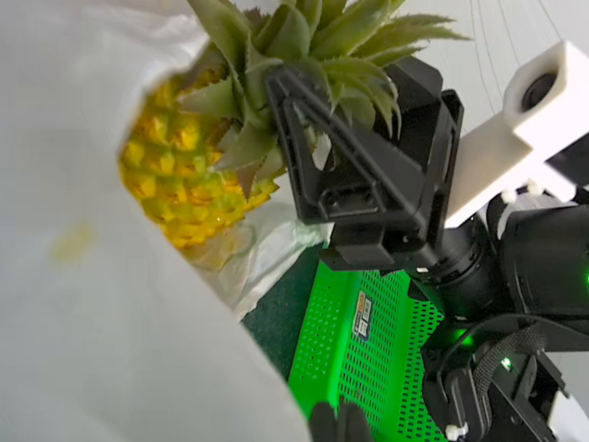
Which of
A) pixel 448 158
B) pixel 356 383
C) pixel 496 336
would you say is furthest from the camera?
pixel 356 383

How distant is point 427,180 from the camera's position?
0.642 feet

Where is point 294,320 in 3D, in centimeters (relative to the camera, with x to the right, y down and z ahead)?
(0.3, 10.2, 52.4)

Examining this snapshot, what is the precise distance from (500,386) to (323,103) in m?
0.196

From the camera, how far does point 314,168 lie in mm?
202

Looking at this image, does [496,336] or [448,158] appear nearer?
[448,158]

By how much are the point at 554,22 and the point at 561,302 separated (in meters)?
0.534

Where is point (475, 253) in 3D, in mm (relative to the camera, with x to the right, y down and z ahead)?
(99, 16, 240)

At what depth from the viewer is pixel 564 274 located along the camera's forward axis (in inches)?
9.14

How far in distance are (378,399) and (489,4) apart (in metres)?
0.539

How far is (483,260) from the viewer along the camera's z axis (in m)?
0.246

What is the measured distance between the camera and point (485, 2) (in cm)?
61.6

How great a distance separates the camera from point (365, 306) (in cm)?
60.9

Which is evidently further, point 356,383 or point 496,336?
point 356,383

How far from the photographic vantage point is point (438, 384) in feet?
0.887

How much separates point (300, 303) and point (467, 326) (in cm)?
28.5

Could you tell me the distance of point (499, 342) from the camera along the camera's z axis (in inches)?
10.15
